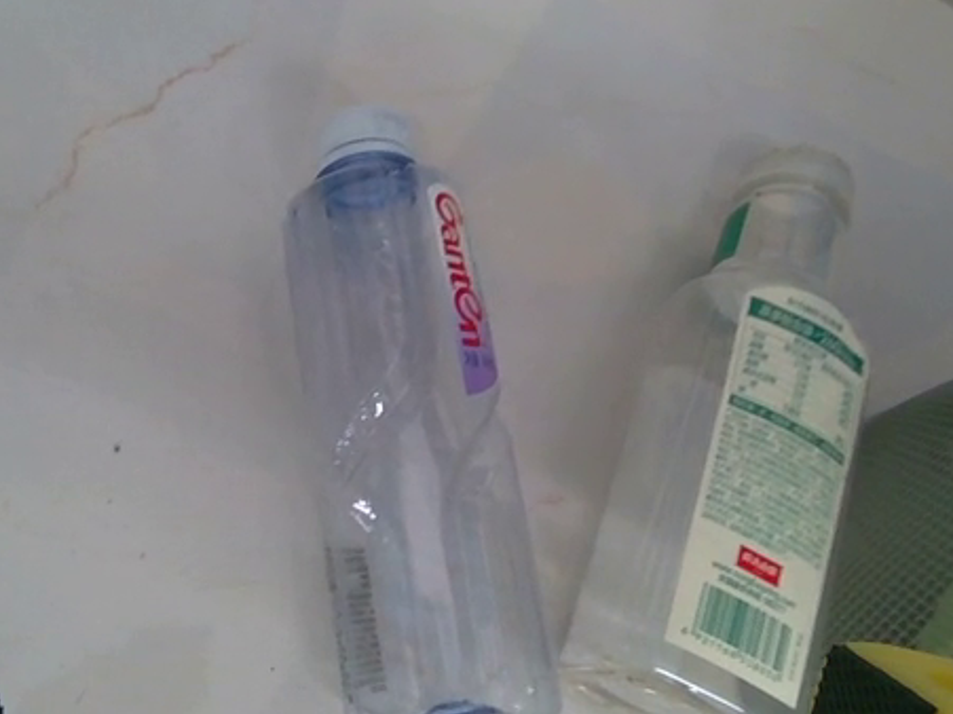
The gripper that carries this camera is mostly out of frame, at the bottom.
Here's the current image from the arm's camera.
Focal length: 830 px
The straight-line distance between the gripper tips and the white-green label is 154 millimetres.
